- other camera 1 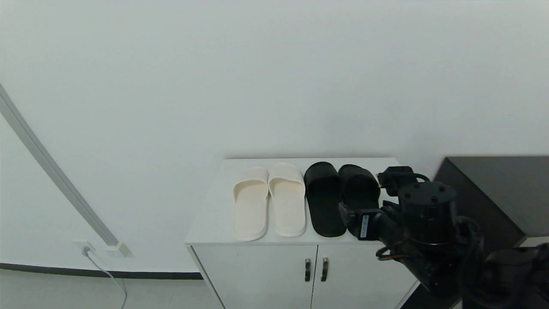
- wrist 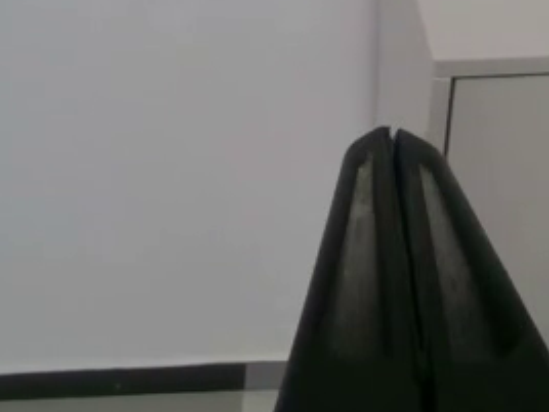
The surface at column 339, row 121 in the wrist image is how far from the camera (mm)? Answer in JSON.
{"value_mm": 711}
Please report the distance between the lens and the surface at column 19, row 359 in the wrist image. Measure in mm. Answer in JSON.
{"value_mm": 1022}
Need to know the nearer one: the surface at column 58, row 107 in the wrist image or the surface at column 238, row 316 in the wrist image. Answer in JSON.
{"value": "surface at column 58, row 107 in the wrist image"}
